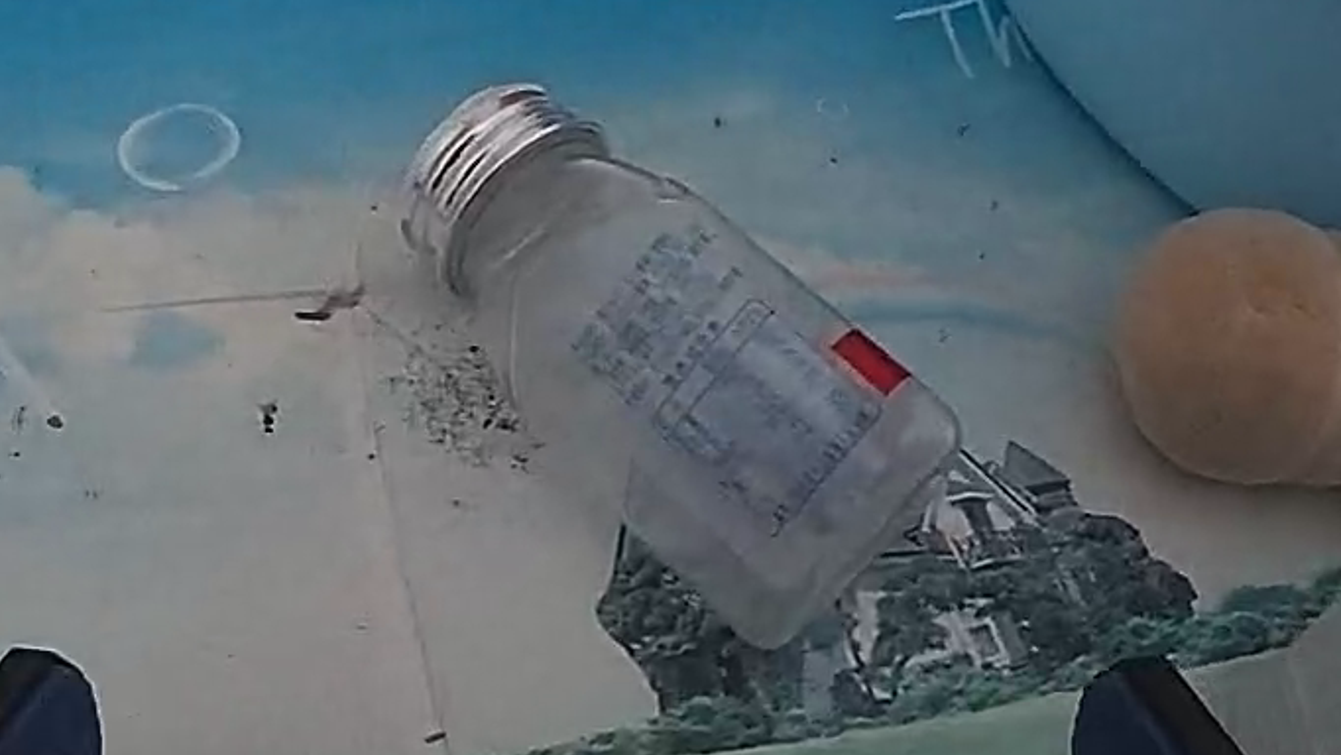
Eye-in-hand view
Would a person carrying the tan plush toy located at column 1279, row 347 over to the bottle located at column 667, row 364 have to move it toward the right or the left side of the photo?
left
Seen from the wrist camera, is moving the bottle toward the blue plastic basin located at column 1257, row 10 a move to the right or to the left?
right
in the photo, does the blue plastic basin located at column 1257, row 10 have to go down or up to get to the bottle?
down
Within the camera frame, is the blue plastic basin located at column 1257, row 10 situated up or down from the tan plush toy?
up
